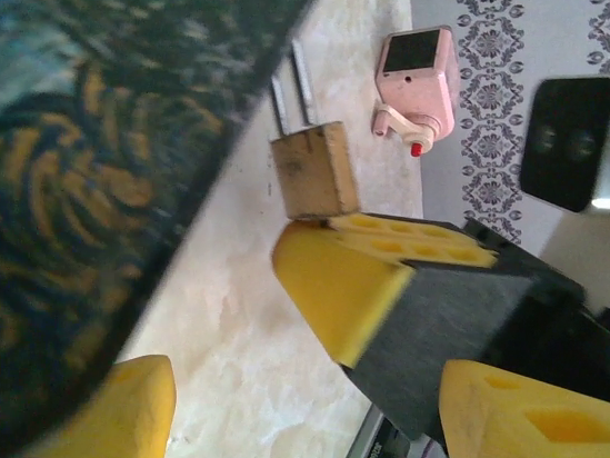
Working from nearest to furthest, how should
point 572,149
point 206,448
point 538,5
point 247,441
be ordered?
point 572,149
point 206,448
point 247,441
point 538,5

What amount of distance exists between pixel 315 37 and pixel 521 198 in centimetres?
39.1

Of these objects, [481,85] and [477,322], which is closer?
[477,322]

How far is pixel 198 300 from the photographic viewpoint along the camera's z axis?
176mm

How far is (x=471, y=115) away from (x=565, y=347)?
0.461 metres

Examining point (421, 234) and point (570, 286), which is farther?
point (421, 234)

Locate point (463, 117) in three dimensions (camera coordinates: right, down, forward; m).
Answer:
(0.197, -0.139, 0.538)

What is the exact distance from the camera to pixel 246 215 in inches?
8.04

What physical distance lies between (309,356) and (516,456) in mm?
209

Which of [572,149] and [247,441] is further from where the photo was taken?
[247,441]

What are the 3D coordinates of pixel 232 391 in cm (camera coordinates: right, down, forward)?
(-3.3, 7.3, 19.8)

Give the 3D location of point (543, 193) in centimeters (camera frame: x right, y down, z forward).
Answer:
(8.3, -1.2, 15.0)

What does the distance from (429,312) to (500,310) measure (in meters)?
0.020

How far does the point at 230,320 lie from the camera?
0.643 ft

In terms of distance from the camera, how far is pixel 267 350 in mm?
223

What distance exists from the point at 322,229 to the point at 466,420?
0.212 feet

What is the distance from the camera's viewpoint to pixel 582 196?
133mm

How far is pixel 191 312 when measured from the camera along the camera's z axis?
17.3cm

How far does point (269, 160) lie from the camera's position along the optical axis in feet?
0.725

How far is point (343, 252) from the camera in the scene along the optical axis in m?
0.117

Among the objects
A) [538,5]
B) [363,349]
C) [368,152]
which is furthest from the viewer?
[538,5]

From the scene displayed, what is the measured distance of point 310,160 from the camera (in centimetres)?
12.3
